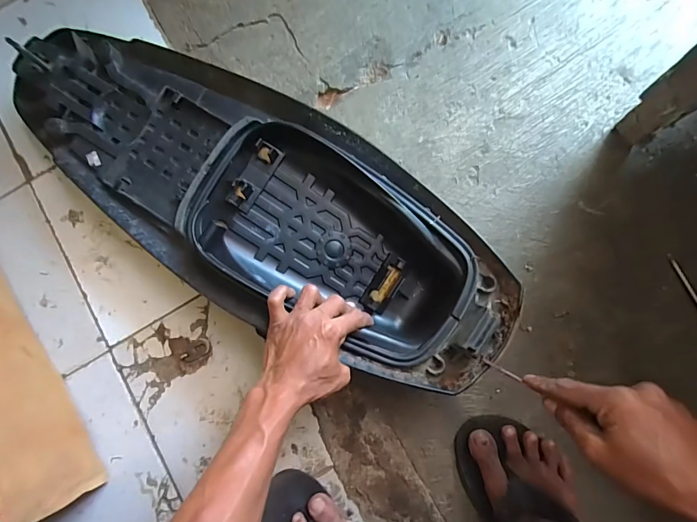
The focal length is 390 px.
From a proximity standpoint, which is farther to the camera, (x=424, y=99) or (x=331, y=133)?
(x=424, y=99)

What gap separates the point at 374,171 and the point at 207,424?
1.319 ft

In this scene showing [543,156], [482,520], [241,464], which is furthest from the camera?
[543,156]

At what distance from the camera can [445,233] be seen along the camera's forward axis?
458mm

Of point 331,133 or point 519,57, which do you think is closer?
point 331,133

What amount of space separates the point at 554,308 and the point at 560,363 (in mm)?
73

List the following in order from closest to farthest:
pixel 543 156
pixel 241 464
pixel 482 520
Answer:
1. pixel 241 464
2. pixel 482 520
3. pixel 543 156

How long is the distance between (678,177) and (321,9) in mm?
557

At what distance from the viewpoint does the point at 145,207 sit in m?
0.52

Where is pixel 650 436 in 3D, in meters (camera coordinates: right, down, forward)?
(0.222, 0.131, 0.287)

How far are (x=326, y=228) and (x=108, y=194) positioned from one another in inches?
11.74

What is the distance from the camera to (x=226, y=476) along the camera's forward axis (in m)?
0.32

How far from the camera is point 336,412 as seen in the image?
0.52m

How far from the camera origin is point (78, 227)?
576 mm

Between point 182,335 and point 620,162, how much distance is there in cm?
64.9

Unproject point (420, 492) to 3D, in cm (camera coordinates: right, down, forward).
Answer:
(9.3, 30.6, 49.8)

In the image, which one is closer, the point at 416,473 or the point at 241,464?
the point at 241,464

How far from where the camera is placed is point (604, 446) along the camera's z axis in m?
0.30

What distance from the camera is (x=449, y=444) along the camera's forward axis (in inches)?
20.03

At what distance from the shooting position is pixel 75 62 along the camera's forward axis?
538 millimetres

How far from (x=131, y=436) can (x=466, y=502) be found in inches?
18.05

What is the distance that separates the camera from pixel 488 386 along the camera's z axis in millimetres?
519

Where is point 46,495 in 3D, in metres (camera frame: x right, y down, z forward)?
(-0.341, 0.266, 0.414)
